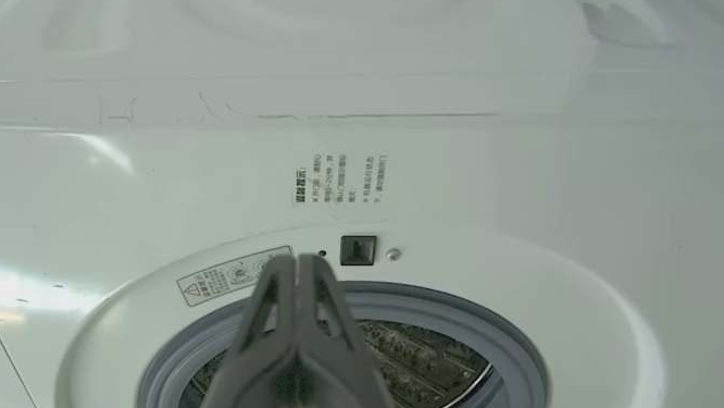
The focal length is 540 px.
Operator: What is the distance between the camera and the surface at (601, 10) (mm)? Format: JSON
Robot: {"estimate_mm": 447}
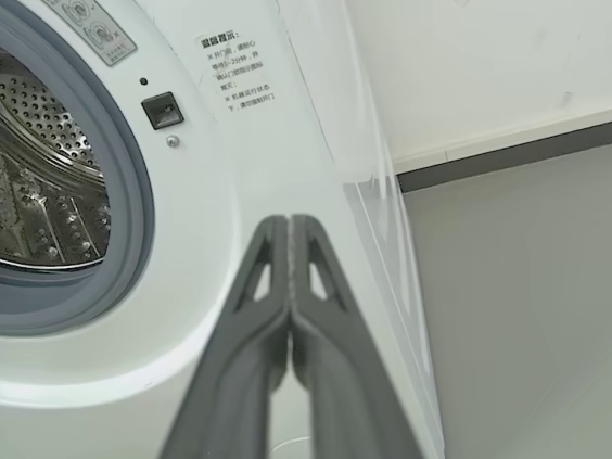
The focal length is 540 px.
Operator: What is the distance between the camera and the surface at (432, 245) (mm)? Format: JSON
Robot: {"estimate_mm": 905}
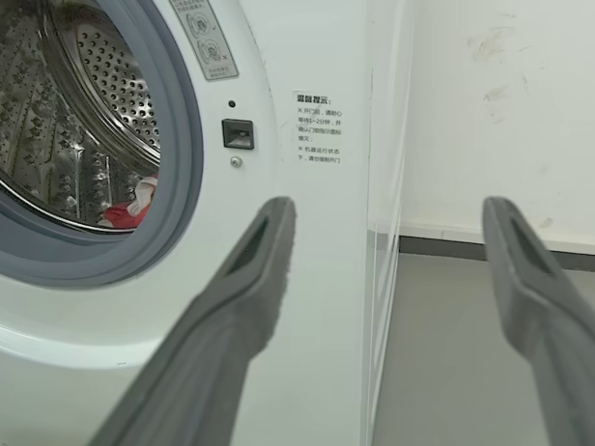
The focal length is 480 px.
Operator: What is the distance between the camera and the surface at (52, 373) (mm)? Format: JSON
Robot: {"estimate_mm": 535}
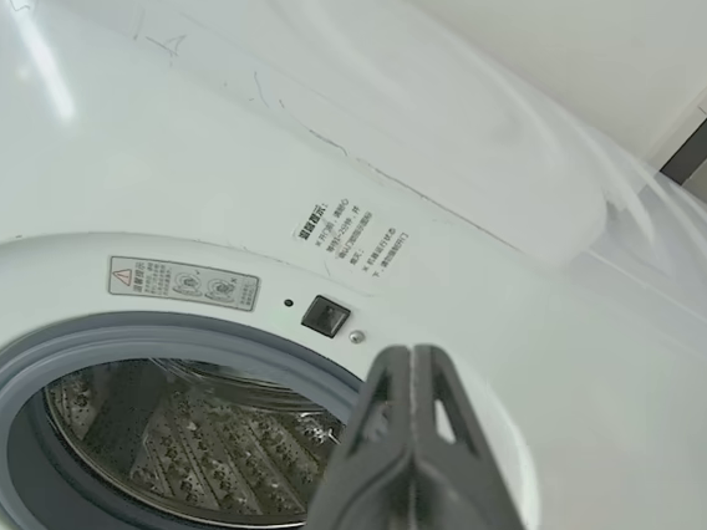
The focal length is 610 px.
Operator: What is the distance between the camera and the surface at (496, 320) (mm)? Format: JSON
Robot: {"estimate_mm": 326}
